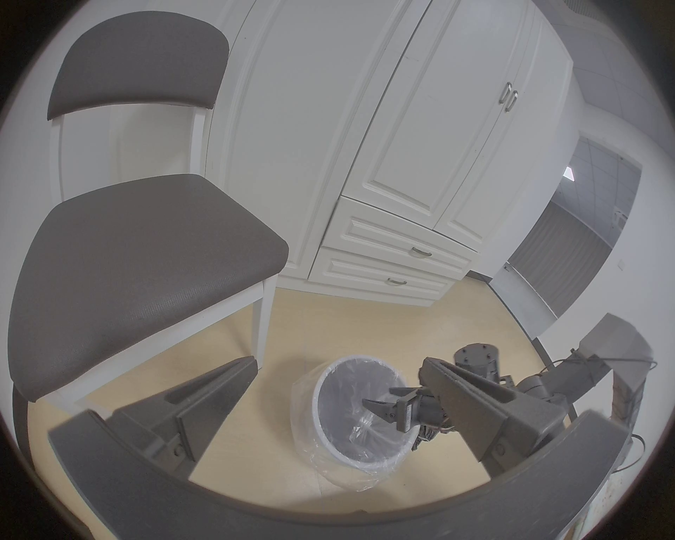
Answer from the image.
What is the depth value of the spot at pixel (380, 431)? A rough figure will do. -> About 13 inches.
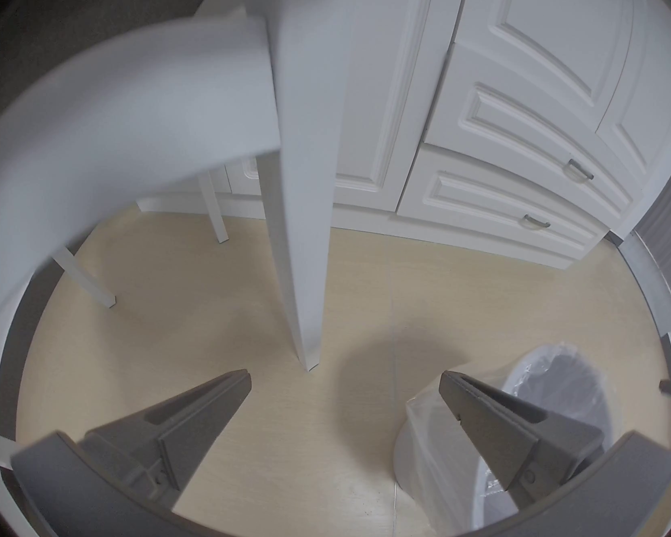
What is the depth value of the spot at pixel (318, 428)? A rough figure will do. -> About 11 inches.
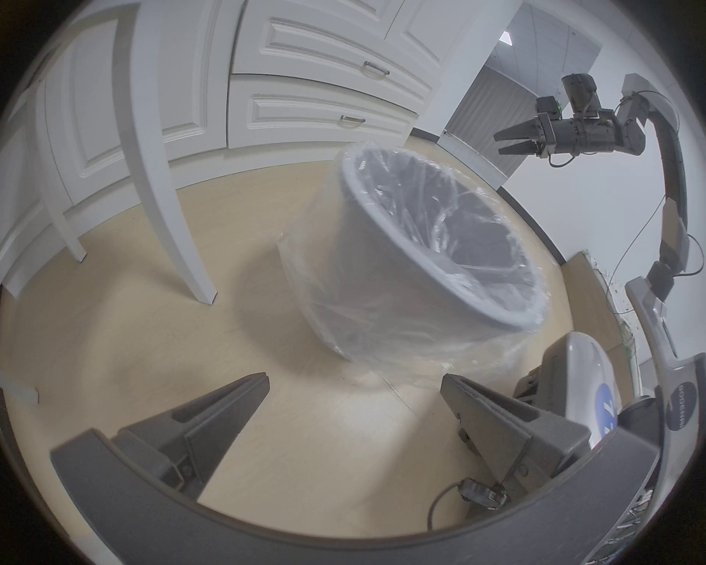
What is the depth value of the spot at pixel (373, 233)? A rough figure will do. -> About 4 inches.
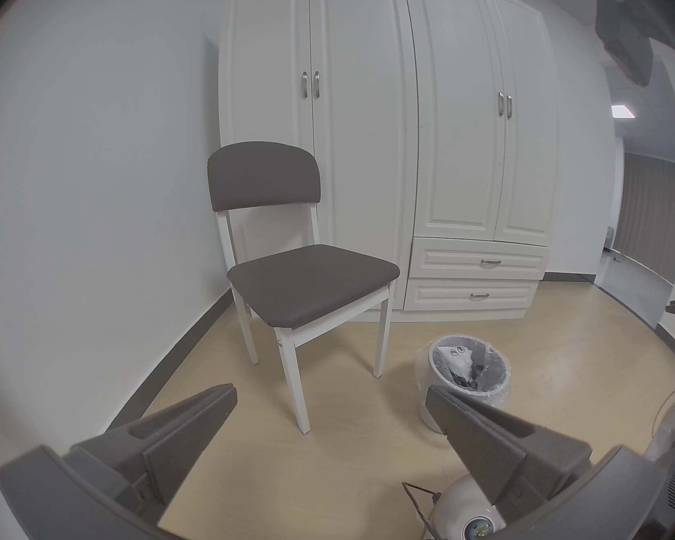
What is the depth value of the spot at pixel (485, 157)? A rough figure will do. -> About 28 inches.
